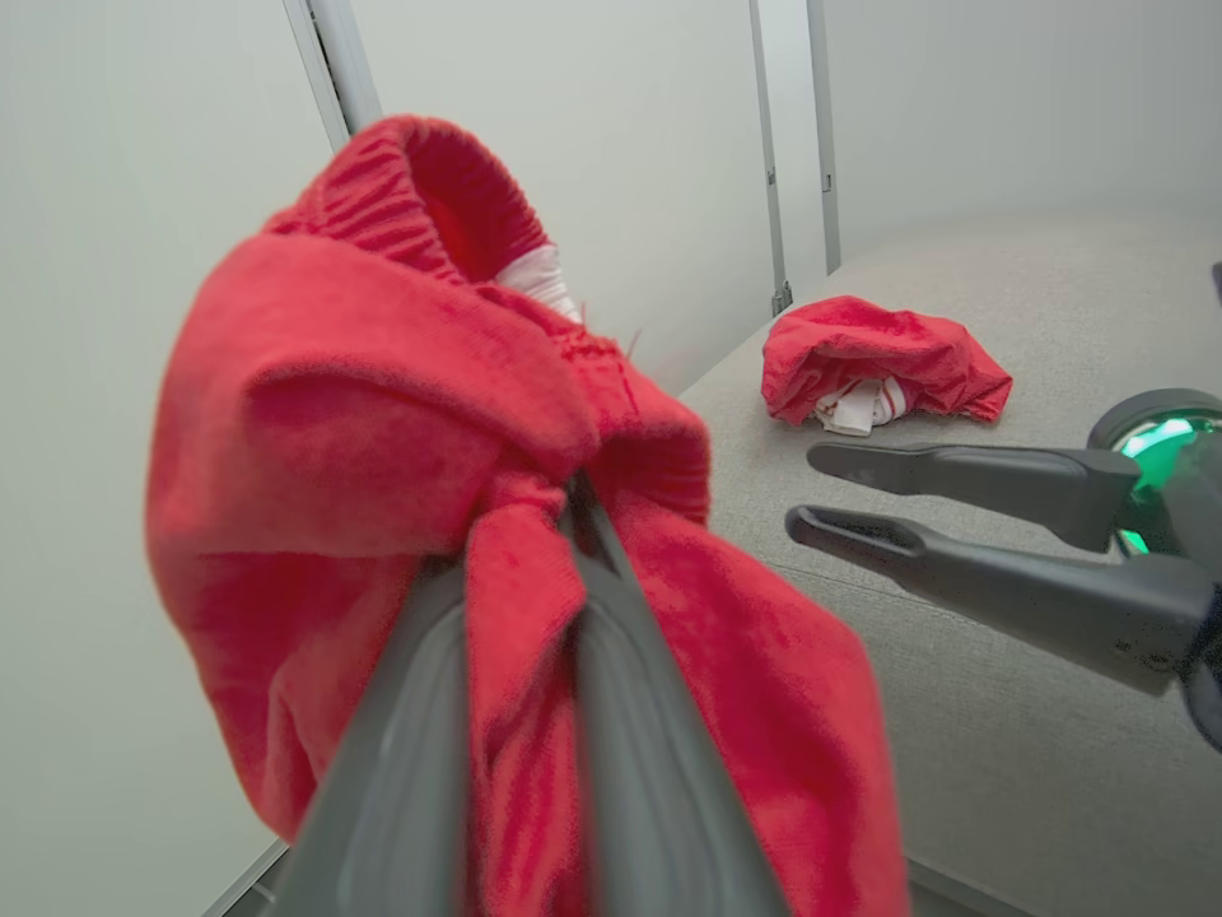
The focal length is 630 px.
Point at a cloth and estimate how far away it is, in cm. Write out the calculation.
Position in the image: (842, 341)
Endpoints: (763, 360), (990, 357)
Size in pixels = sqrt((990 - 763)^2 + (360 - 357)^2) = 227 px
Actual size: about 18.0 cm
Distance = focal length * actual size / size in pixels = 630 * 18.0 / 227 = 50.0 cm
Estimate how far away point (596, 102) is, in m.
0.952
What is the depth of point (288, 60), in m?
0.596
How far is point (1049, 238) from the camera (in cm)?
85.7
